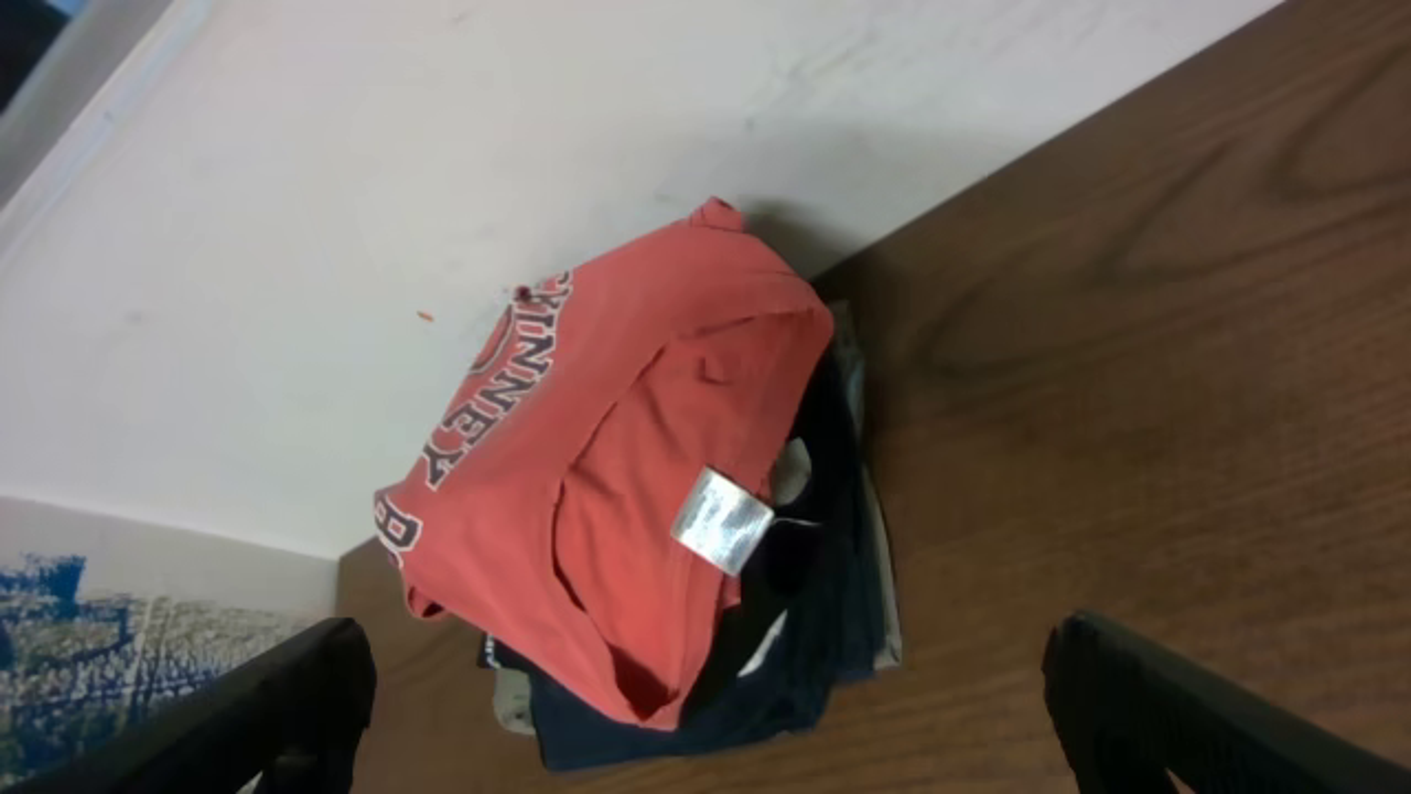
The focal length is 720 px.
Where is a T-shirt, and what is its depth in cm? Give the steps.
Location: (633, 384)
Edge pixels: (509, 642), (739, 215)
Apparent size = sqrt((739 - 509)^2 + (642 - 215)^2) = 485 px
Real size ≈ 23.2 cm
Distance = focal length * real size / apparent size = 720 * 23.2 / 485 = 34.4 cm
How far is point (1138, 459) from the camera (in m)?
0.363
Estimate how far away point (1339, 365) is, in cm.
33.0
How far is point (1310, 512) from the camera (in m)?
0.316
